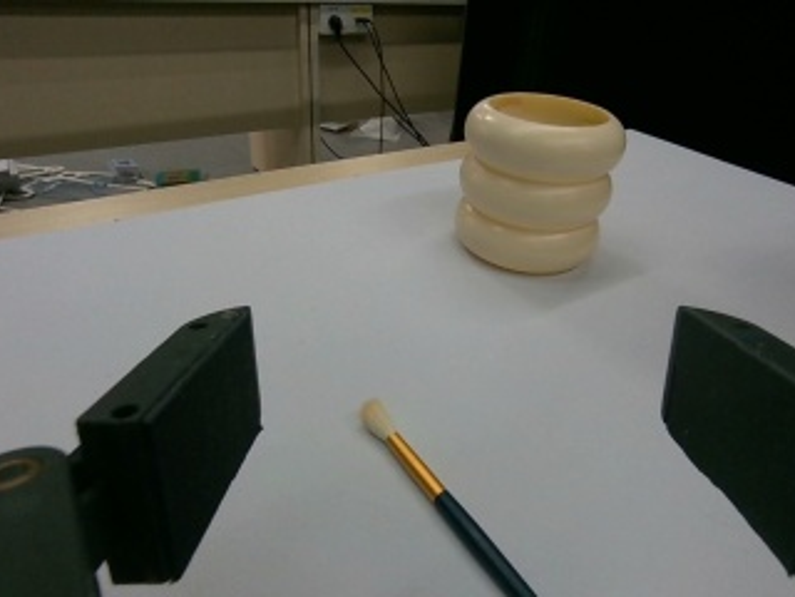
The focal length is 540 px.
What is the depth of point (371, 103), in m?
1.83
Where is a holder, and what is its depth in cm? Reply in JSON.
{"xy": [540, 182], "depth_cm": 32.8}
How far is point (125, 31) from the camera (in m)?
1.37
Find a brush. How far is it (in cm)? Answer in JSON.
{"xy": [440, 496], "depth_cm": 21.0}
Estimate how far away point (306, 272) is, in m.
0.35
